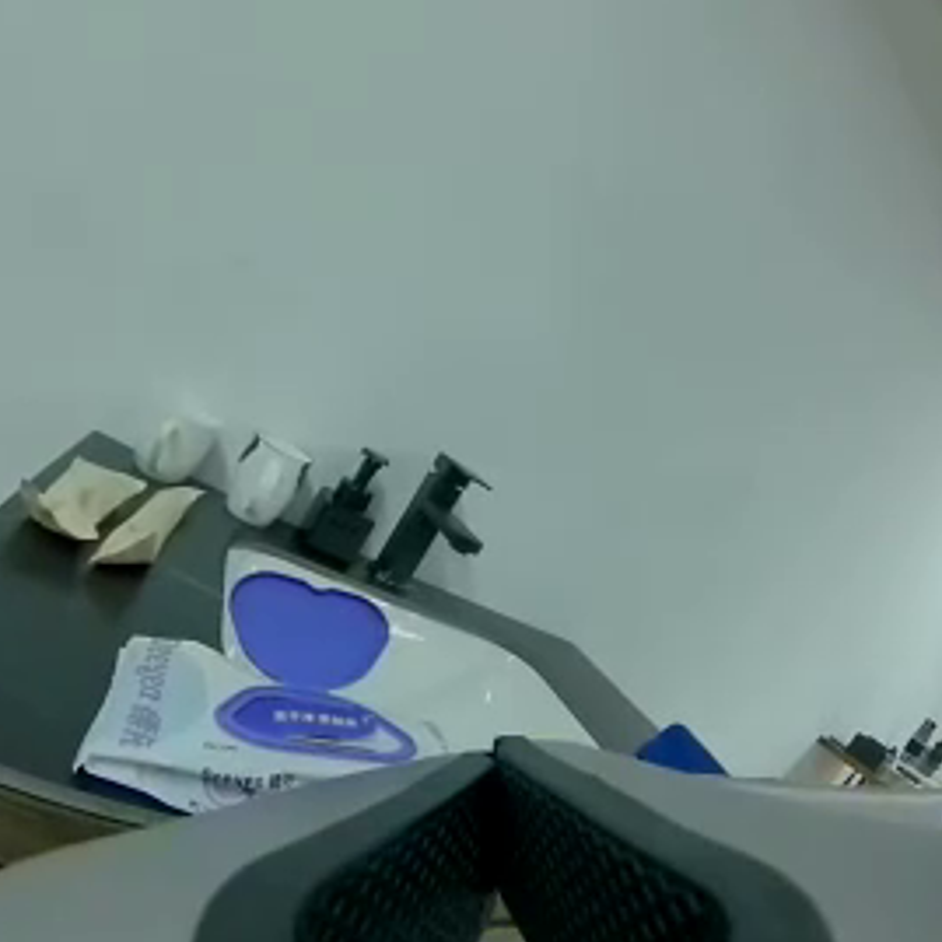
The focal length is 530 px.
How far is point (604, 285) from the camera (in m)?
0.716
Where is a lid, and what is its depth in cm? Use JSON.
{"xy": [306, 635], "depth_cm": 33.2}
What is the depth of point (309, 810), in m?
0.079
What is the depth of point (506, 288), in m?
0.662
